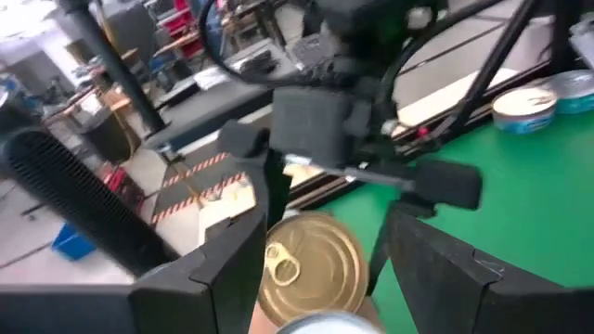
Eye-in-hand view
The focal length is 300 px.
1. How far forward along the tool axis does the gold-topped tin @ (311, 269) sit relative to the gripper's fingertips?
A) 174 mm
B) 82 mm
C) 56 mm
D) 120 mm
B) 82 mm
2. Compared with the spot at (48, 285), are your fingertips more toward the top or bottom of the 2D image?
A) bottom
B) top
B) top
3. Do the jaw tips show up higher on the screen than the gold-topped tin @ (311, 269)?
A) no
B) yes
B) yes
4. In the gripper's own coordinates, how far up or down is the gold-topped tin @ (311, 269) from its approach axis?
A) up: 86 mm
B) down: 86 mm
B) down: 86 mm
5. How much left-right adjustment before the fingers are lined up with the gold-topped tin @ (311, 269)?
left: 2 mm
